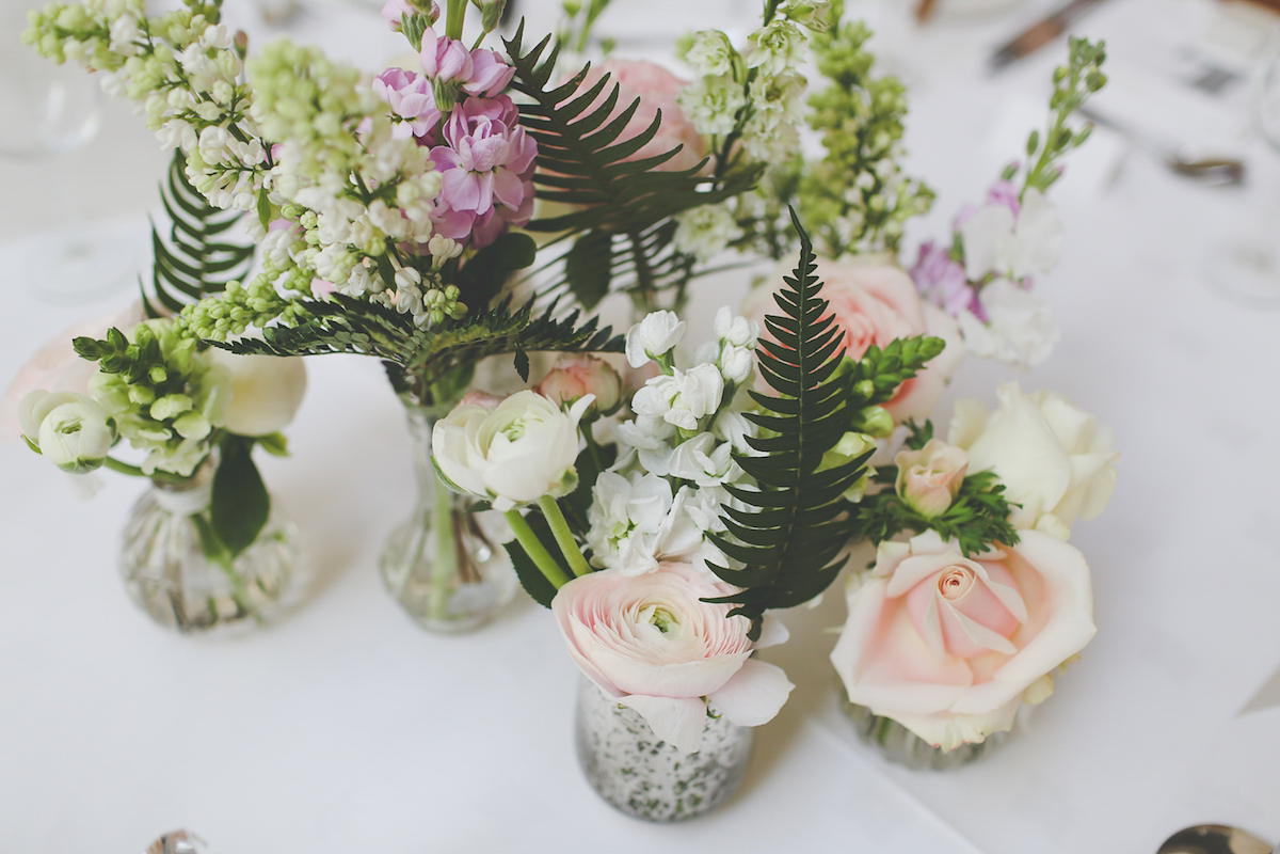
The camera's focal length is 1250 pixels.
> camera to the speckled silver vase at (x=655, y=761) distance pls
500 millimeters
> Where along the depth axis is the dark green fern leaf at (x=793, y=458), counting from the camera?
419 millimeters
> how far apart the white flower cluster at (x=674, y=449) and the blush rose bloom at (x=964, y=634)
136 millimeters
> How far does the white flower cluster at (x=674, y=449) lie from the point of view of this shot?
426 millimeters
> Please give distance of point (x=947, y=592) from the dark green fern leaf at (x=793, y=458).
97 millimeters
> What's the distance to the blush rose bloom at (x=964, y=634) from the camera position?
466 millimeters
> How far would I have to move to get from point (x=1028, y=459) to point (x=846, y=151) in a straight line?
171 millimeters
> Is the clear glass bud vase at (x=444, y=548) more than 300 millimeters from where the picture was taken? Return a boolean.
true
